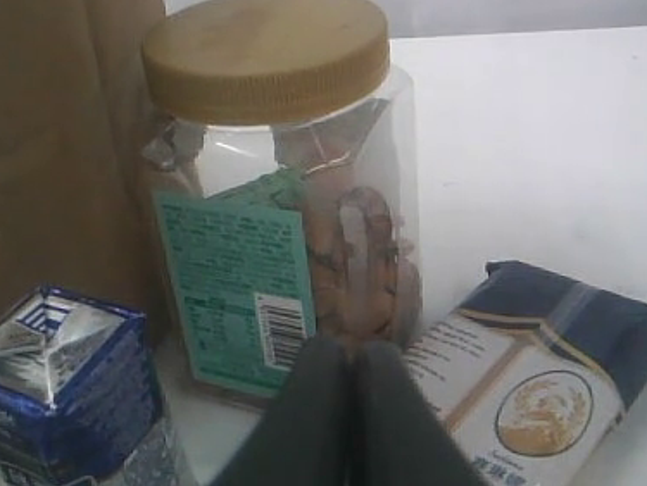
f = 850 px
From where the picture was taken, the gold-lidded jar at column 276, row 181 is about 0.32 metres away.
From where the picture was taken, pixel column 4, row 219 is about 0.35 metres away.
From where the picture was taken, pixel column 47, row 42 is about 0.32 metres away.
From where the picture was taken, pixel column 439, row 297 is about 0.45 metres away.
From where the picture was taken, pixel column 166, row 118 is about 0.34 metres away.
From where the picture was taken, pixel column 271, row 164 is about 0.32 metres away.
